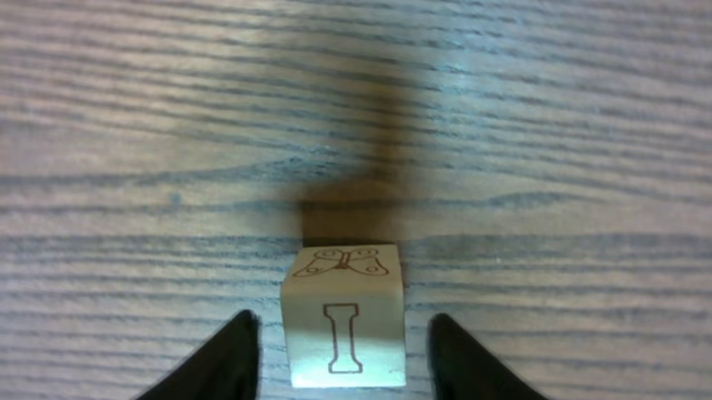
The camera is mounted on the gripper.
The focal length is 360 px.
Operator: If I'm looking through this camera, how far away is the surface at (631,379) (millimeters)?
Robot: About 120 millimeters.
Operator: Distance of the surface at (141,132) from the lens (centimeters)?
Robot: About 11.0 centimeters.
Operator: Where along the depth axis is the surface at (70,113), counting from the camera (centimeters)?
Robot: About 11.0 centimeters.
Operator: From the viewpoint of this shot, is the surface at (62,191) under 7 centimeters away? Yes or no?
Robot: No.
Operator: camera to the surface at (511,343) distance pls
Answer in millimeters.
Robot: About 120 millimeters.
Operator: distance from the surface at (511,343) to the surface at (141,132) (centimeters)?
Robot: About 13.7 centimeters.
